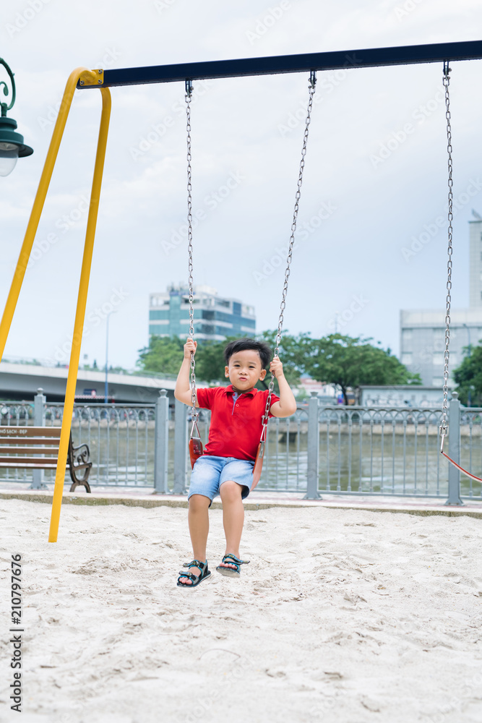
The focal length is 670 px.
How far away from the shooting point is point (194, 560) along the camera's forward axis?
151 inches

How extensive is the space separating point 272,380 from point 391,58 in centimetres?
236

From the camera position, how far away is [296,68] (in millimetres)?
4641

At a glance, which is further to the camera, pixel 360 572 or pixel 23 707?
pixel 360 572

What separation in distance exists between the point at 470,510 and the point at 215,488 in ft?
12.7

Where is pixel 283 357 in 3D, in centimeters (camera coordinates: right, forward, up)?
(296, 4675, 28)

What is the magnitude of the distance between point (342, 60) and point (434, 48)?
0.62 m

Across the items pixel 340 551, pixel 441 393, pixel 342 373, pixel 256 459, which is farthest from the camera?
pixel 441 393

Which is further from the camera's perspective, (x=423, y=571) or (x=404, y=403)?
(x=404, y=403)

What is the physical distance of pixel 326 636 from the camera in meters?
2.97

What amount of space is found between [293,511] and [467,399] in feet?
170

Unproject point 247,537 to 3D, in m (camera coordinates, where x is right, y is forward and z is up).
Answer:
(0.05, 5.45, -1.42)

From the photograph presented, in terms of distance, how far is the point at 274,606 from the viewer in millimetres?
3459

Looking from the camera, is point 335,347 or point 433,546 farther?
point 335,347

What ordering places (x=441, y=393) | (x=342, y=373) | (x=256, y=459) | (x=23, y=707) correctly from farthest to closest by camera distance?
1. (x=441, y=393)
2. (x=342, y=373)
3. (x=256, y=459)
4. (x=23, y=707)

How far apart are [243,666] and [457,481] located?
5554 millimetres

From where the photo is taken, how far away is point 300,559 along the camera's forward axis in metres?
4.64

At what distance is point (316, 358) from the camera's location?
47.6 meters

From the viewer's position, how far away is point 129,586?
12.3 feet

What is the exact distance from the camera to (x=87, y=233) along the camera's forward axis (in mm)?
5047

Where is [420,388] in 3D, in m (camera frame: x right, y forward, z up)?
(15.49, 58.25, -2.34)

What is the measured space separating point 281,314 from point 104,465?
5.76 m

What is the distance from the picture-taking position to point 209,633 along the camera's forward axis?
9.64 ft
